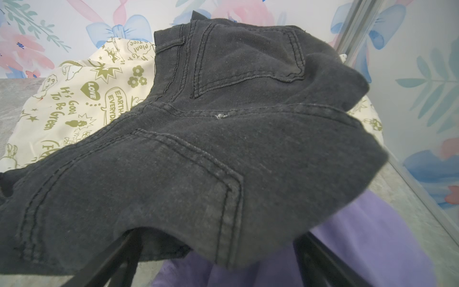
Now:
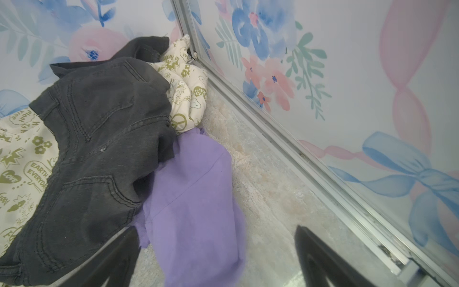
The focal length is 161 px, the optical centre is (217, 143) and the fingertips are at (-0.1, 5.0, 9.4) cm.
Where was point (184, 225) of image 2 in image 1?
out of view
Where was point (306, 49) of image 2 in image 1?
out of view
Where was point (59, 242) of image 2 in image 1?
[65, 218]
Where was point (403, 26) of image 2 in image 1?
out of view
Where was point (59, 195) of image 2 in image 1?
[122, 138]
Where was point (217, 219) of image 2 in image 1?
out of view
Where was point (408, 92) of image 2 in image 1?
out of view
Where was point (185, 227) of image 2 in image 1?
out of view
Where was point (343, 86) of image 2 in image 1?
out of view
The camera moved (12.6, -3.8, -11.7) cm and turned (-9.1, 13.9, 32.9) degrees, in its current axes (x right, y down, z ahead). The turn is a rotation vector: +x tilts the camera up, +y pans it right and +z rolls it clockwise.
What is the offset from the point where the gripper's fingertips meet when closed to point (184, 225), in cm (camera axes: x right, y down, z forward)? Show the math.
In image 1: out of view, so can't triangulate
Depth by eye ~ 21.0 cm
Right of the camera ~ -4.3 cm
Down from the camera ~ 10.0 cm
Offset = (right, down, depth) - fingertips = (-4.3, 10.0, 21.0) - (-0.1, 5.0, 9.4) = (-4.2, 5.0, 11.6) cm
If I closed now, would that point be between the fingertips? no
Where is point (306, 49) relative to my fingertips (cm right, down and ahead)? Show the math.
In image 1: out of view, so can't triangulate
Depth by eye ~ 22.1 cm
Right of the camera ~ 12.2 cm
Down from the camera ~ -12.1 cm
Offset = (right, down, depth) - fingertips = (12.2, -12.1, 22.1) - (-0.1, 5.0, 9.4) = (12.3, -17.1, 12.7) cm
If I closed now, would that point be between the fingertips? no
